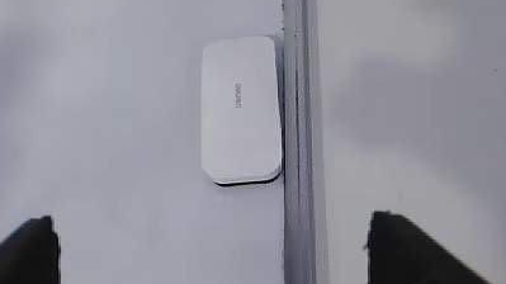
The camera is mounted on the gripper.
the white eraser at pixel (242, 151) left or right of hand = right
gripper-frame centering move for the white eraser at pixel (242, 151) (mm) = right by 30, then down by 138
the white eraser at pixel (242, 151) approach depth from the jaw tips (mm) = 316
